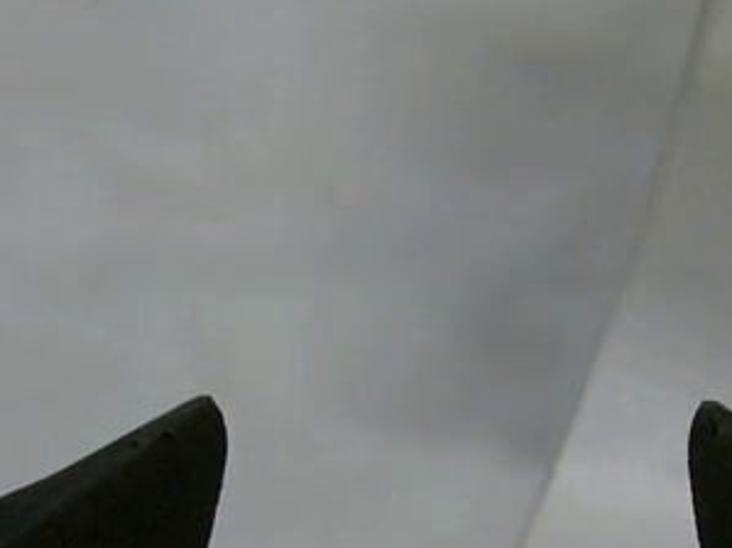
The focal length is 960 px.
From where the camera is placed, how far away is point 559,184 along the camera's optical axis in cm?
20.6

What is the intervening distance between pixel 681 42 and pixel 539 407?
91mm

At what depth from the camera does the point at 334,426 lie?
0.236 metres

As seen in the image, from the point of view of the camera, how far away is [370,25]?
197 mm

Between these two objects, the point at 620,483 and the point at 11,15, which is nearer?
the point at 11,15

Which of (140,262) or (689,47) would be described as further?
(140,262)

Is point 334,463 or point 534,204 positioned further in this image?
point 334,463

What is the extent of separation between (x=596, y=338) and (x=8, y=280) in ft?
0.443

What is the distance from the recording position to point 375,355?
227 mm

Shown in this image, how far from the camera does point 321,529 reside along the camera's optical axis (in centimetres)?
24.9

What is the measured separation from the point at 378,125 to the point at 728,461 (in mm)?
112

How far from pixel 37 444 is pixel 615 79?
0.164m

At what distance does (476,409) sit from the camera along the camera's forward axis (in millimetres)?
230

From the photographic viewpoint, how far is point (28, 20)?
0.675 ft

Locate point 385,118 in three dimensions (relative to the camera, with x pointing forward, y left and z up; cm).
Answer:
(20.5, -0.5, 3.3)

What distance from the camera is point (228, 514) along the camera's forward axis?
0.250m

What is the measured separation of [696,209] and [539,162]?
3.6 cm

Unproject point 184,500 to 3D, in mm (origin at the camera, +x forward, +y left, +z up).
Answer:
(134, 24, -31)

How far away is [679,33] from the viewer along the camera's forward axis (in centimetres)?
19.0

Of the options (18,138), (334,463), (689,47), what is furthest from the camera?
(334,463)

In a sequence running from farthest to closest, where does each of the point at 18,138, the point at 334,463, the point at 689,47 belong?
the point at 334,463 → the point at 18,138 → the point at 689,47

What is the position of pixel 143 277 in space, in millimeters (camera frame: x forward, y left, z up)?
(226, 50, -1)

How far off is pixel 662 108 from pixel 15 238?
5.69 inches
